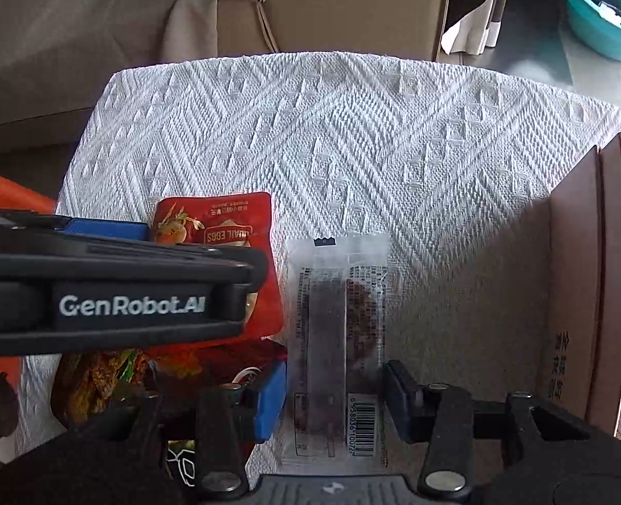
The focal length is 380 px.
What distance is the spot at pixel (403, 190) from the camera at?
Estimated at 7.1 in.
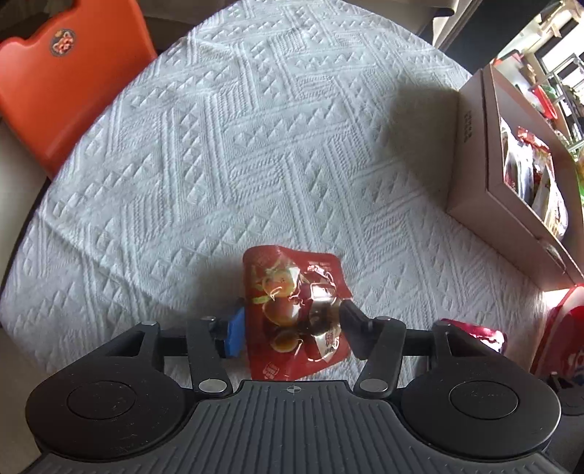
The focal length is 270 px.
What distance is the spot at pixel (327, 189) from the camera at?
Estimated at 7.6 in.
